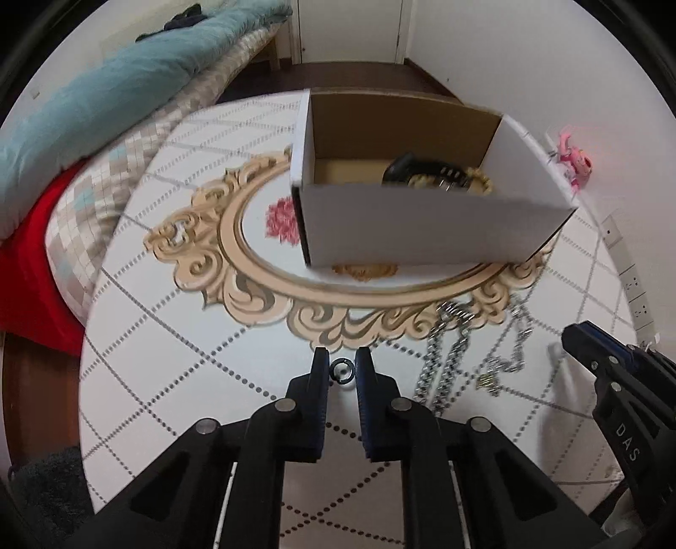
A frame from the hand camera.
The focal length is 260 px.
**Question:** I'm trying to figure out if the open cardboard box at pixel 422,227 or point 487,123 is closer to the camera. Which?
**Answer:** the open cardboard box at pixel 422,227

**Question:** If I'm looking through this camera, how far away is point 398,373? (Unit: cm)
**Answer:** 13.7 cm

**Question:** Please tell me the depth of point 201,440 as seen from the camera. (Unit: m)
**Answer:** 0.053 m

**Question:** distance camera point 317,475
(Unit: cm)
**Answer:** 11.1 cm

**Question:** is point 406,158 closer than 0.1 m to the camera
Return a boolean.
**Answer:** false

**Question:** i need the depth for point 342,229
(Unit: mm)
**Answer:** 130 mm

